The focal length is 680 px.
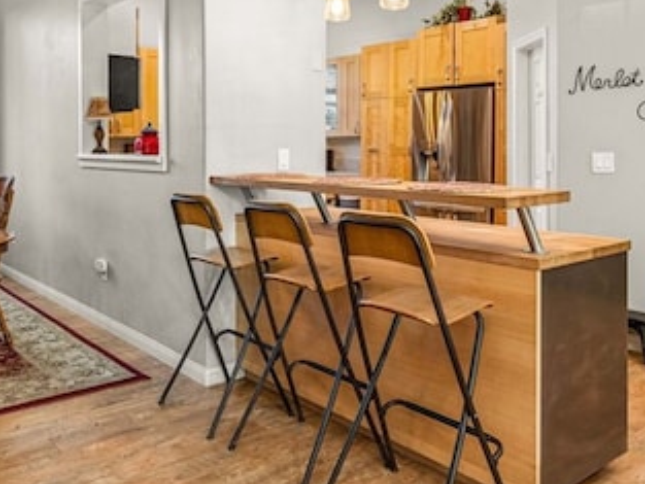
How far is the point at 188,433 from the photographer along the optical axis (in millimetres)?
2878

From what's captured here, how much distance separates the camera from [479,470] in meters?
2.44

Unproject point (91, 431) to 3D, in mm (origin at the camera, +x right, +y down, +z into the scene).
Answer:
(-973, 788, 2855)

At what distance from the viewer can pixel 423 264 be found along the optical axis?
2004 millimetres

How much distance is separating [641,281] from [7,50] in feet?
17.3

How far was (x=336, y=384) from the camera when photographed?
2380 millimetres

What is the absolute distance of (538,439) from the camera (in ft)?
7.51

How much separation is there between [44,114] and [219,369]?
285cm

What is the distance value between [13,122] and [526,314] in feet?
16.4

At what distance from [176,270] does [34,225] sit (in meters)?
2.31

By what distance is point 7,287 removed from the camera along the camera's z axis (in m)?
5.44

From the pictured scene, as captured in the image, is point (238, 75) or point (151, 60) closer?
point (238, 75)

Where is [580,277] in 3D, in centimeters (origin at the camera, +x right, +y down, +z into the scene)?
(83, 10, 235)

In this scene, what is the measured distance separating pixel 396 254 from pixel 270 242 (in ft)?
4.02

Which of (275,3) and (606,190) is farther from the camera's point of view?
(606,190)

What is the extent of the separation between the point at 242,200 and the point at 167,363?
99 centimetres

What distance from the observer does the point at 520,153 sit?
529 cm

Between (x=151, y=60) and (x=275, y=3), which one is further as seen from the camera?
(x=151, y=60)

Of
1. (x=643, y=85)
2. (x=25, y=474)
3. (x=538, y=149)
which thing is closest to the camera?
(x=25, y=474)

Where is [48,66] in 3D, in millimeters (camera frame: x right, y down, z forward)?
(-2125, -1354, 4972)

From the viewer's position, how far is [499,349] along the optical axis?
7.65 ft

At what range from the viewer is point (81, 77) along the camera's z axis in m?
4.45

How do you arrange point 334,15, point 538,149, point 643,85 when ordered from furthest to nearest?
point 538,149, point 643,85, point 334,15
